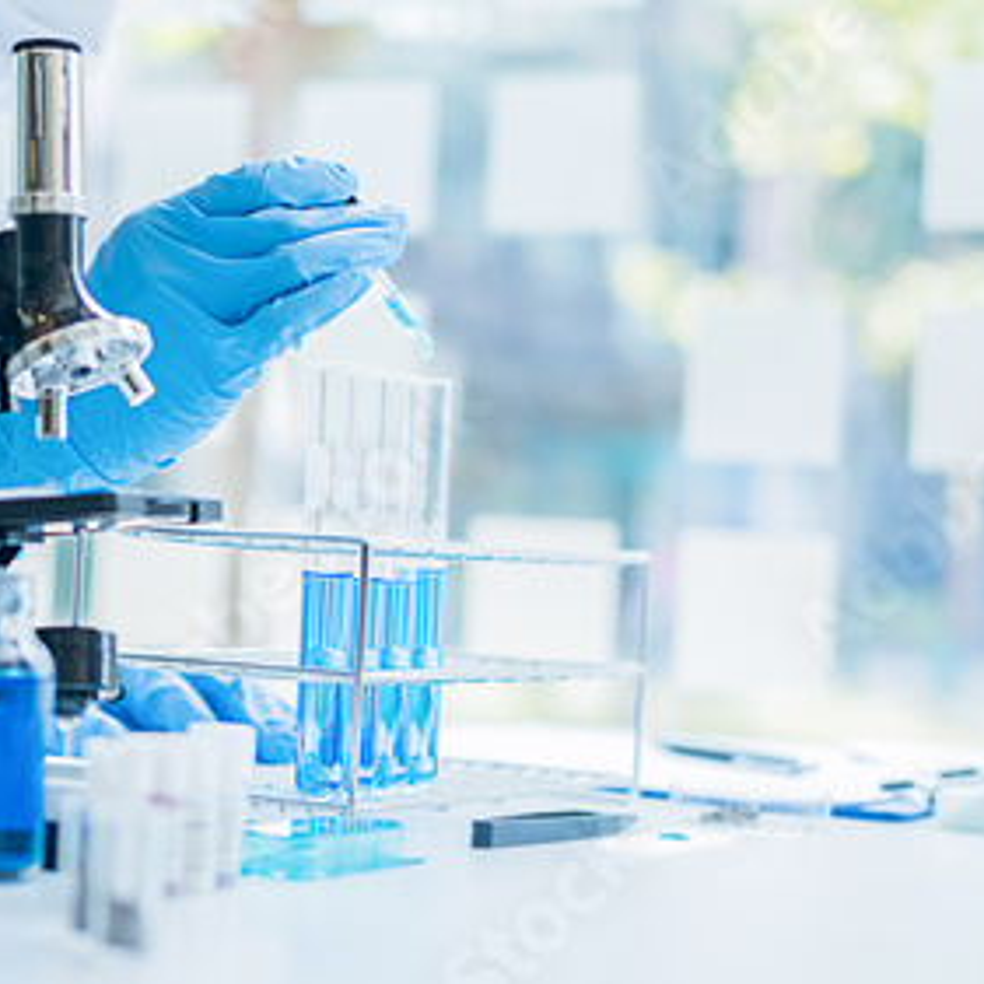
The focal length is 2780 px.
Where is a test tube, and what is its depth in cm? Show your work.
Pixel: (428, 576)
Edges: (421, 782), (435, 379)
Size in pixels = √((435 − 421)² + (782 − 379)²) = 403 px
Physical size ≈ 14.9 cm
Depth = focal length × physical size / size in pixels = 2780 × 14.9 / 403 = 102.8 cm
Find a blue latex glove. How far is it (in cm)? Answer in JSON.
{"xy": [197, 320], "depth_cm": 98.9}
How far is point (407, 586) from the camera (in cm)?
96.7
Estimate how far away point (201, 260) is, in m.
0.98
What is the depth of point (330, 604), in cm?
95.4
